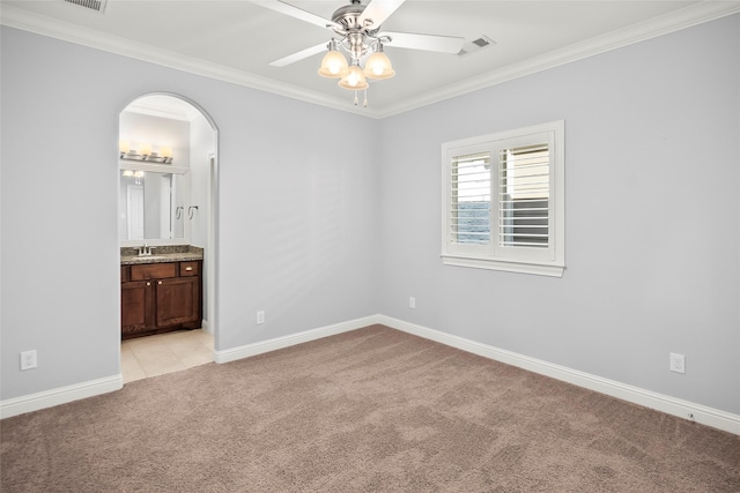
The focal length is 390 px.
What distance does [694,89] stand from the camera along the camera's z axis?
8.38ft

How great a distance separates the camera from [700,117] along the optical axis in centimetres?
254

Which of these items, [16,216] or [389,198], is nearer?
[16,216]

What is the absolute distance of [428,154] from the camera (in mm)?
4277

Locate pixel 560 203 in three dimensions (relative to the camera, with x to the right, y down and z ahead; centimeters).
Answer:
(154, -35, 319)

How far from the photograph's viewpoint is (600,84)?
9.73 feet

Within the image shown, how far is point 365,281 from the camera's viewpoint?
4.84 metres

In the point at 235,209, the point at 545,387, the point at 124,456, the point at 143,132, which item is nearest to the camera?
the point at 124,456

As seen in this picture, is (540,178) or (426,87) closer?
(540,178)

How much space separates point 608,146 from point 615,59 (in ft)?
2.05

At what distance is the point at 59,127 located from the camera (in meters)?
2.77

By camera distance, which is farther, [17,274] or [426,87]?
[426,87]

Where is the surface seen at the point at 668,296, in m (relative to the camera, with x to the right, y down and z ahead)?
(2.03, 0.34, 2.68)

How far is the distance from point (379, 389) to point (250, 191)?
2158mm

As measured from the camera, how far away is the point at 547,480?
6.55ft

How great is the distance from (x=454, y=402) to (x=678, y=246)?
6.05ft

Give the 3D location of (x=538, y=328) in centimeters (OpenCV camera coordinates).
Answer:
(145, 71, 340)

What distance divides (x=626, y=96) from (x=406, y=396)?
2.71 meters

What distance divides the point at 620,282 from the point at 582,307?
35 centimetres

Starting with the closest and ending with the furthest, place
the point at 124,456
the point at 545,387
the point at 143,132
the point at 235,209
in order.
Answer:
the point at 124,456 → the point at 545,387 → the point at 235,209 → the point at 143,132

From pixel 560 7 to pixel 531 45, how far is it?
55 centimetres

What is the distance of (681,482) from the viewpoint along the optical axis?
78.4 inches

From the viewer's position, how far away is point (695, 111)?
8.38ft
